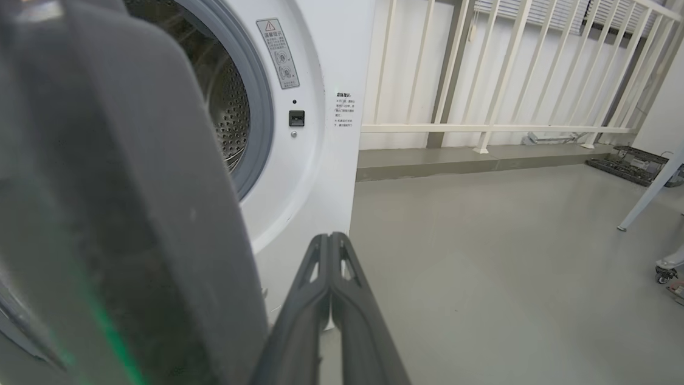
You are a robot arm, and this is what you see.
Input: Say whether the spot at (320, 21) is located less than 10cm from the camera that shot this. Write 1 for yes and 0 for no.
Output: 0
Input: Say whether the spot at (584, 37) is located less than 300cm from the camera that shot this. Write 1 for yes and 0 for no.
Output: 1
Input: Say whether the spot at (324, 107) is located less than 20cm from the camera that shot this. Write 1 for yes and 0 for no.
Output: 0
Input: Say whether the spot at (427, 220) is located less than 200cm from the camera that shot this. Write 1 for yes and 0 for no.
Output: 1
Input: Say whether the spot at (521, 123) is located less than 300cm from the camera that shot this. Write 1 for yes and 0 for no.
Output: 1
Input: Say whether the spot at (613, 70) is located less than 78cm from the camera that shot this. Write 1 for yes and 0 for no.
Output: 0
